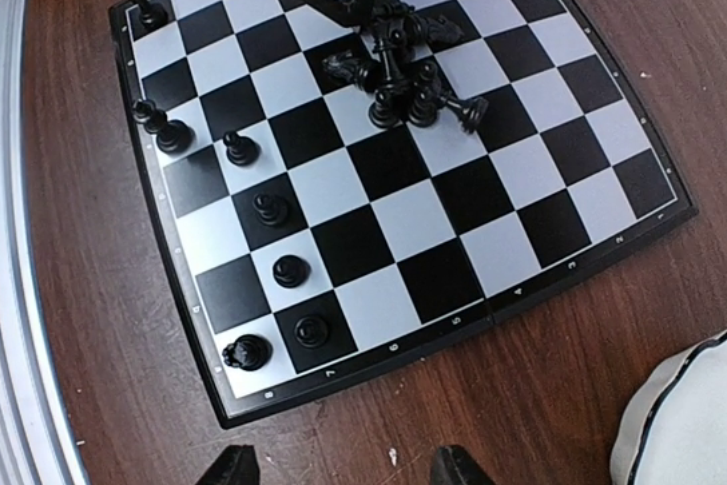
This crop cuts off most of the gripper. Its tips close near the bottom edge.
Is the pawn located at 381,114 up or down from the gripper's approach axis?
up

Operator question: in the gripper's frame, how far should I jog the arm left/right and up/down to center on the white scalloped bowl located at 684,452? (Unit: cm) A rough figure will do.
right: 20; down: 10

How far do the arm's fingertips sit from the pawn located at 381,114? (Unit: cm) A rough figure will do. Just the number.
17

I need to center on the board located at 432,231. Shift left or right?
right

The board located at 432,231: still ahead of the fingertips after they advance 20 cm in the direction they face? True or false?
False.

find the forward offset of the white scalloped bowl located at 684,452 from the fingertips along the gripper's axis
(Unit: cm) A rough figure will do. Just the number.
5

